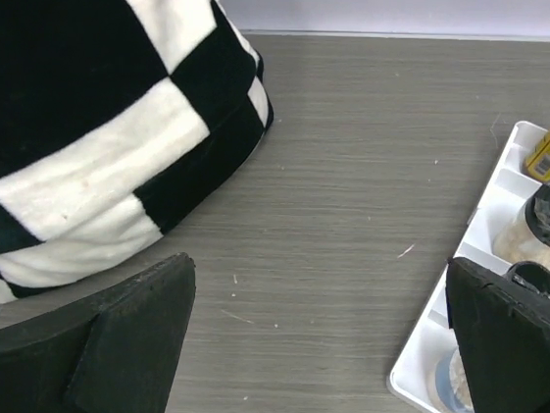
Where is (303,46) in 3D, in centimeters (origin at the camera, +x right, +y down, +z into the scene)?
(4.2, -22.7, 60.6)

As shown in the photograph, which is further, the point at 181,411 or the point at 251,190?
the point at 251,190

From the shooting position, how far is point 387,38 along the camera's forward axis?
1.952ft

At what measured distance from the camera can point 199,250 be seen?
18.79 inches

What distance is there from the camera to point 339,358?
0.405 meters

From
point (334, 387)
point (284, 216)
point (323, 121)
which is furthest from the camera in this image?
point (323, 121)

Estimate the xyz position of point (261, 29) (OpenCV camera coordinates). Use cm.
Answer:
(-1.8, -26.0, 63.5)

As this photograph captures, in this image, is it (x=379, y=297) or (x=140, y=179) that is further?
(x=379, y=297)

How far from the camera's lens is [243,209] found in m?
0.494

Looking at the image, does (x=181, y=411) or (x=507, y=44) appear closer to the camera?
(x=181, y=411)

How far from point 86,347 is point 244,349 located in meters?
0.352

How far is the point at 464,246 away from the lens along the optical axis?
420 millimetres

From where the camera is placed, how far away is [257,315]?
43.6cm

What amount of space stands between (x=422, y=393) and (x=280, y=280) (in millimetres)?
178

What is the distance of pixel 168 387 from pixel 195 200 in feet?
1.047

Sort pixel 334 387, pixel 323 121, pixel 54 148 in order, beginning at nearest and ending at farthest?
pixel 54 148
pixel 334 387
pixel 323 121

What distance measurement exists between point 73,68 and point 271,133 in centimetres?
27.2

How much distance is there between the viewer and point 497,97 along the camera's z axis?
527 millimetres

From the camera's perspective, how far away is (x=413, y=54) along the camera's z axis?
577mm

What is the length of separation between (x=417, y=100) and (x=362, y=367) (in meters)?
0.342

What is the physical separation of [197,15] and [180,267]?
0.931ft

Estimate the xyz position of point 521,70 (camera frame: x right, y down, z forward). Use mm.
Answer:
(336, -187, 544)

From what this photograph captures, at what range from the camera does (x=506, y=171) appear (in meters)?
0.444
